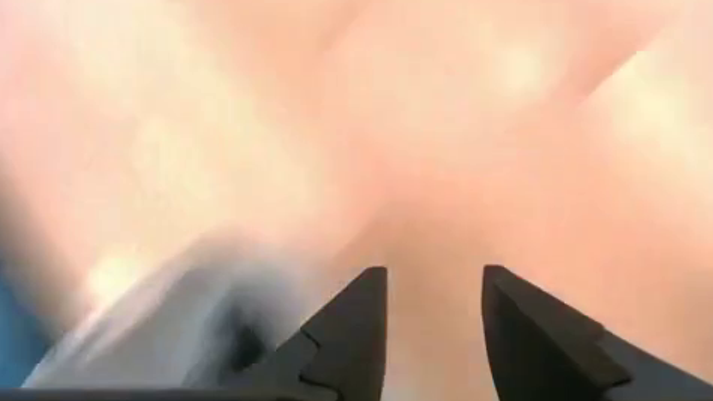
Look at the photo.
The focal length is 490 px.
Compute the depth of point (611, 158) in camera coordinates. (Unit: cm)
25.3 centimeters.
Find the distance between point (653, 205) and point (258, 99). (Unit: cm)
22.8 centimeters.
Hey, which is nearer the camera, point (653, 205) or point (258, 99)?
Point (653, 205).
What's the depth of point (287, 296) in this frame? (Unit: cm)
29.2 centimeters.
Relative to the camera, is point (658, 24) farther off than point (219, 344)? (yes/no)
No.
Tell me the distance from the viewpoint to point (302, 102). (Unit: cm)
28.5 centimeters.
